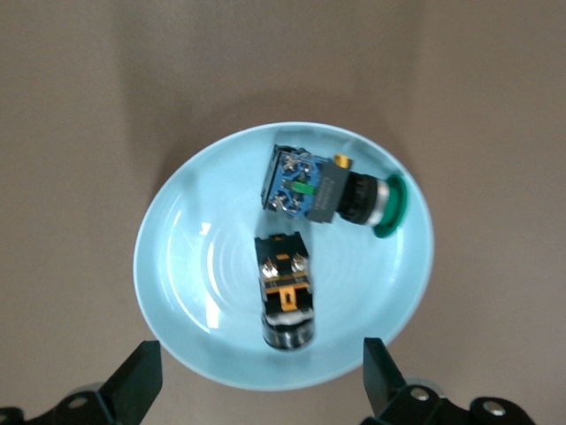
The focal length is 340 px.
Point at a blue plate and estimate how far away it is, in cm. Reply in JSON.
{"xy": [195, 269], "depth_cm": 21.9}
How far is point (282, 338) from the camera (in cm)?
20.5
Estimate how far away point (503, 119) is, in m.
0.216
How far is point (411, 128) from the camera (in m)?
0.210
